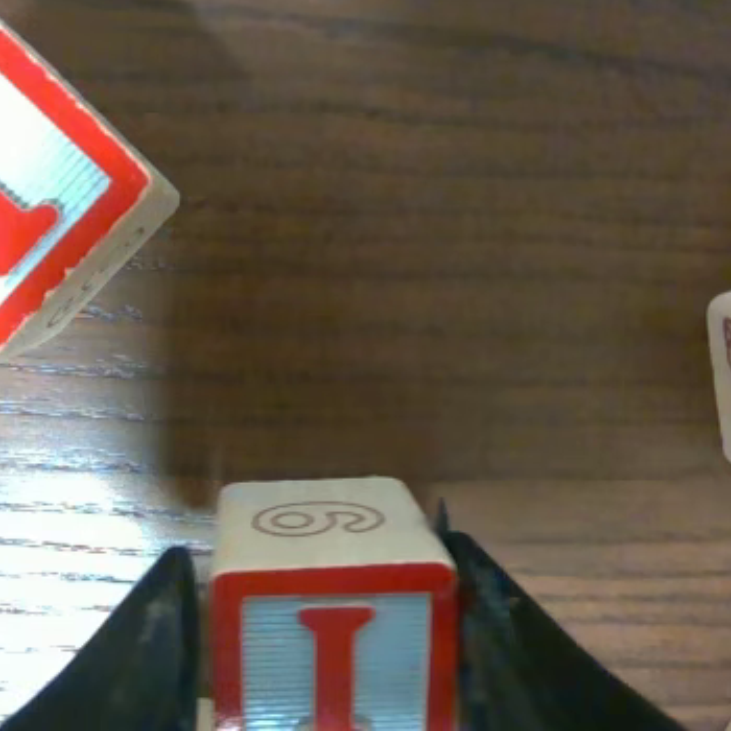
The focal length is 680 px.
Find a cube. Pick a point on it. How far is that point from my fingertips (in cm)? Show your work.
Where the fingertips would meet: at (300, 601), depth ≈ 9.5 cm
Cube: at (335, 577), depth ≈ 7.8 cm
Forward = object depth - fingertip depth = 7.8 - 9.5 = -1.7 cm
Right of the fingertips ≈ 0.4 cm
Down from the fingertips ≈ -0.9 cm
Distance = √(forward² + right² + down²) = √((-1.7)² + 0.4² + (-0.9)²) = 2.0 cm
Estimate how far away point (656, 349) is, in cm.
11.2
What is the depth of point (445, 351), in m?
0.109
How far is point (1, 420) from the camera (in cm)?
10.5
